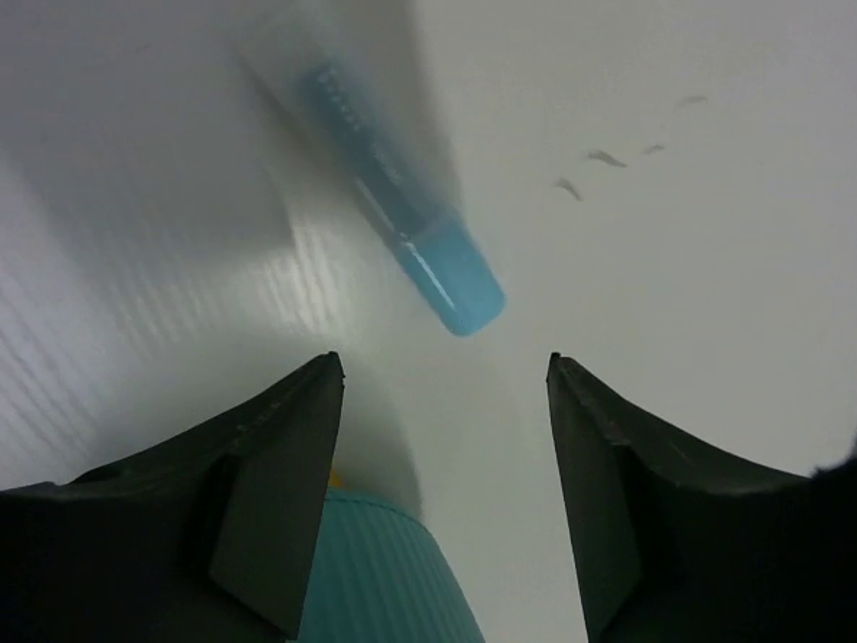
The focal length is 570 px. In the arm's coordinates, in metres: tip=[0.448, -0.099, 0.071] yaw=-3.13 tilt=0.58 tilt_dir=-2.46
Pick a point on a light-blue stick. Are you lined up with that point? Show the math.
Light-blue stick: at (412, 233)
Spot straight below the gripper: (370, 277)
Offset right in the image ≈ 0.010 m
Offset up in the image ≈ 0.020 m
Image right, in the arm's axes = (cos(yaw), sin(yaw)) = (cos(-3.13), sin(-3.13)) = (-1.000, -0.012)
Image up, in the arm's axes = (-sin(yaw), cos(yaw)) = (0.012, -1.000)
Move = offset right × image right + offset up × image up = 0.010 × (-1.000, -0.012) + 0.020 × (0.012, -1.000) = (-0.010, -0.020) m
New position = tip + move = (0.448, -0.099) + (-0.010, -0.020) = (0.438, -0.119) m
Length of the move = √((-0.010)² + (-0.020)²) = 0.022 m
Lined up (within 0.02 m)? 0.022 ≥ 0.02, so no
